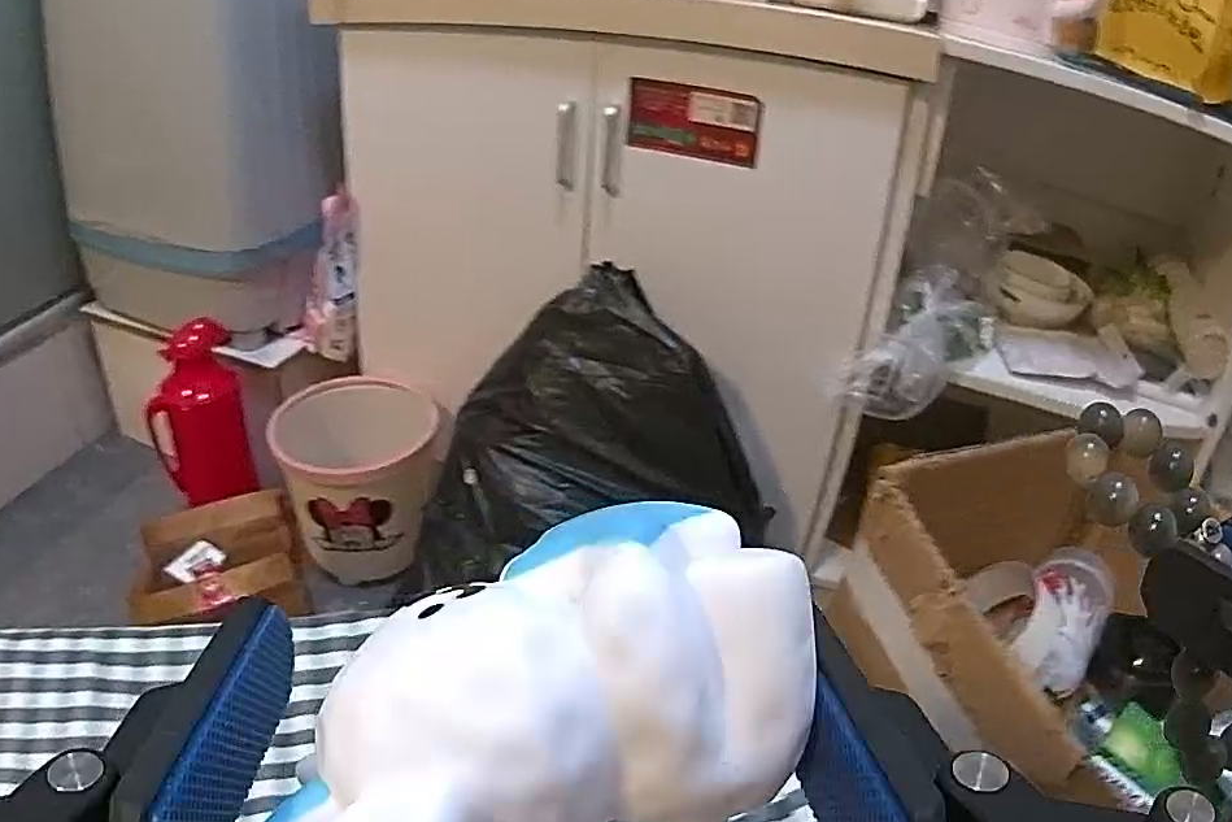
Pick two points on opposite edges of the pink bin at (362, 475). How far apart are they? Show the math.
True size ≈ 29.0 cm
Edge pixels: (318, 569), (375, 377)
Apparent size = sqrt((375 - 318)^2 + (569 - 377)^2) = 200 px
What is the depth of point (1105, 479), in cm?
14.0
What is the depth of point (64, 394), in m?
1.314
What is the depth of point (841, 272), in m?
0.801
